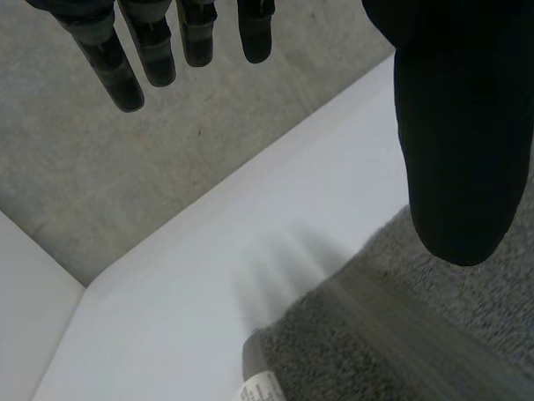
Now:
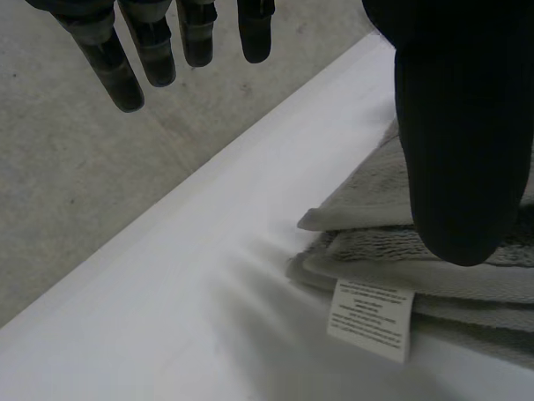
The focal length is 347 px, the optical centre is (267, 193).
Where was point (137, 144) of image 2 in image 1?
[261, 79]
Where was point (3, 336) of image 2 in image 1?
[144, 250]
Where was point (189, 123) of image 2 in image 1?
[314, 59]
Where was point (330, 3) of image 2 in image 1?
out of view
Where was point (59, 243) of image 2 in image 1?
[187, 173]
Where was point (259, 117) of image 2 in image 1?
[386, 55]
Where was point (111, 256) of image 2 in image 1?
[237, 187]
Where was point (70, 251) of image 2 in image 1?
[196, 181]
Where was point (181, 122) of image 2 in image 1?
[306, 58]
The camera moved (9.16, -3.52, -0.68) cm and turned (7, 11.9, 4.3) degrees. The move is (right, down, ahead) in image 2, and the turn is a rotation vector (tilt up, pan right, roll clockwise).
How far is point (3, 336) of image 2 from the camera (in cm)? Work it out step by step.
In image 1: (144, 250)
Lens distortion: small
With the camera's turn undone = (144, 250) rotated by (-7, -11.9, -4.3) degrees = (57, 317)
Shift in x = 57 - 3 = 54 px
Pixels from centre = 57 - 267 = -210 px
Depth = (focal length × move right - pixels from centre × move ahead) / shift = (347 × 9.16 - (-210) × (-0.68)) / 54 = (3178.52 - 142.8) / 54 = 3035.72 / 54 = 56.2 cm
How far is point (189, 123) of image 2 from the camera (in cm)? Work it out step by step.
In image 1: (314, 59)
Lens distortion: small
With the camera's turn undone = (314, 59) rotated by (-7, -11.9, -4.3) degrees = (233, 106)
Shift in x = 233 - 189 = 44 px
Pixels from centre = 233 - 267 = -34 px
Depth = (focal length × move right - pixels from centre × move ahead) / shift = (347 × 9.16 - (-34) × (-0.68)) / 44 = (3178.52 - 23.12) / 44 = 3155.4 / 44 = 71.7 cm
